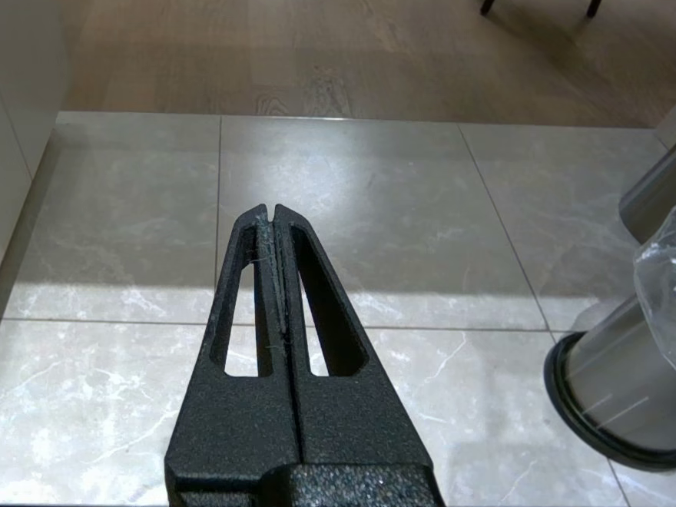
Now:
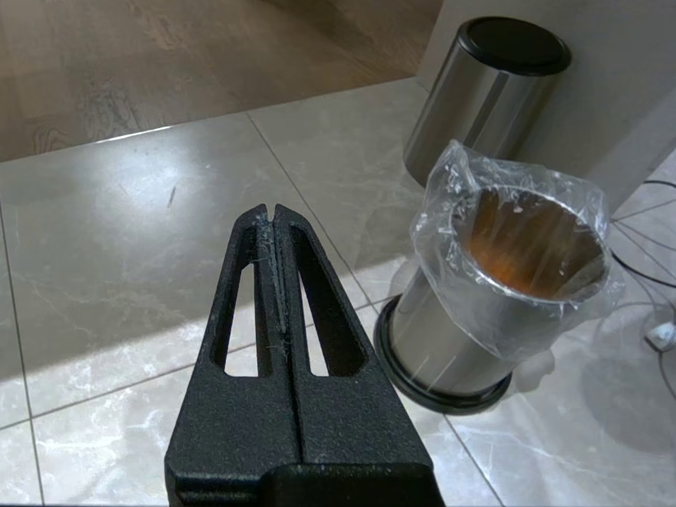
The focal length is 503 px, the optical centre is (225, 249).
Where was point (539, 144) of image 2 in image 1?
out of view
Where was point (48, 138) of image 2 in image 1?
[269, 105]
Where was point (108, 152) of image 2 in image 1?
[320, 128]
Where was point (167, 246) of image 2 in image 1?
[358, 221]
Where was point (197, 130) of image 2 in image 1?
[405, 129]
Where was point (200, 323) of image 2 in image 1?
[374, 295]
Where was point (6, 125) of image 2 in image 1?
[236, 86]
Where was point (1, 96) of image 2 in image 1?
[236, 61]
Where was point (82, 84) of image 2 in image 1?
[307, 65]
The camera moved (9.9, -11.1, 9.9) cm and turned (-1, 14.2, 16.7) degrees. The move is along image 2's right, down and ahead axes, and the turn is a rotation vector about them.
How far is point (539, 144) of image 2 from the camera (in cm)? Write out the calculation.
Same point in image 1: out of view, so can't triangulate
Depth: about 106.7 cm
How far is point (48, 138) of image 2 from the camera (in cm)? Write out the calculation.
Same point in image 1: (269, 105)
Lens distortion: small
With the camera's turn undone = (269, 105) rotated by (1, -14.2, -16.7) degrees = (99, 104)
Disparity in x = 99 - 48 = 51 px
Pixels from centre = 99 - 225 = -126 px
Depth = (focal length * move right - pixels from centre * move ahead) / disparity = (503 * 9.9 - (-126) * 9.9) / 51 = (4979.7 - (-1247.4)) / 51 = 6227.1 / 51 = 122.1 cm
